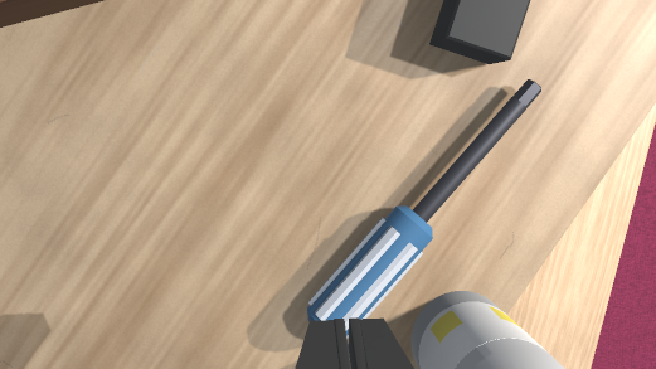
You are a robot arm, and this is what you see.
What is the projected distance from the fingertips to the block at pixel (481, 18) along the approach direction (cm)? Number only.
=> 13.5
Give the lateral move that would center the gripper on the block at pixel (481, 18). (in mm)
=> 63 right
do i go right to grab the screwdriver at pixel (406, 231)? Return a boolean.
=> True
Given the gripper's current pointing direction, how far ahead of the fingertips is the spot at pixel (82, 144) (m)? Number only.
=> 0.142
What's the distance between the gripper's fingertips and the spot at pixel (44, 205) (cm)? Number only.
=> 17.7
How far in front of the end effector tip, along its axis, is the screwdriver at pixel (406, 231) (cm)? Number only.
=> 11.2
